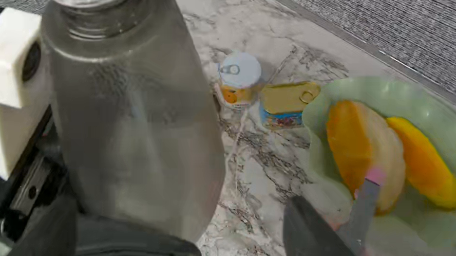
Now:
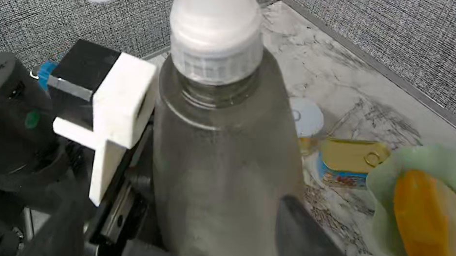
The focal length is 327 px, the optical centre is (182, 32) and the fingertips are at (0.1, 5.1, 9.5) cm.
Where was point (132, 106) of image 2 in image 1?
[13, 58]
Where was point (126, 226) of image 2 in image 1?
[40, 197]
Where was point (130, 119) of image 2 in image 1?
[12, 73]
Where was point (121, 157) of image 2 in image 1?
[34, 129]
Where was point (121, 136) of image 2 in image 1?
[7, 95]
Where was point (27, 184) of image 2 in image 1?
out of view
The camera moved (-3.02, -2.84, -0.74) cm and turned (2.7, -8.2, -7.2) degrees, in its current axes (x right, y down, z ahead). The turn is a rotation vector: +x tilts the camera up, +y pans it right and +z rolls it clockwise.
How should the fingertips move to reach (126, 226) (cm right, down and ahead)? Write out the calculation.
In image 1: (40, 197)
Lens distortion: small
Corrected for the turn = (40, 197) rotated by (-2.7, 8.2, 7.2) degrees = (71, 191)
Shift in x = 71 - 126 = -55 px
Pixels from centre = 71 - 182 = -111 px
Depth = (focal length * move right - pixels from centre * move ahead) / shift = (327 * (-3.02) - (-111) * (-0.74)) / (-55) = (-987.54 - 82.14) / (-55) = -1069.68 / (-55) = 19.4 cm
Right of the camera ~ -3.3 cm
Down from the camera ~ 10.7 cm
From the fingertips = (right, down, depth) - fingertips = (-3.3, 10.7, 19.4) - (0.1, 5.1, 9.5) = (-3.4, 5.6, 9.9) cm
Would closing now pinch that exact spot? no
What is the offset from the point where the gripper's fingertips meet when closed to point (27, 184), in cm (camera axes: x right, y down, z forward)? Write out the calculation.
In image 1: out of view, so can't triangulate
Depth ~ 22.2 cm
Right of the camera ~ -10.5 cm
Down from the camera ~ 9.7 cm
From the fingertips = (right, down, depth) - fingertips = (-10.5, 9.7, 22.2) - (0.1, 5.1, 9.5) = (-10.6, 4.6, 12.7) cm
Would closing now pinch that exact spot? no
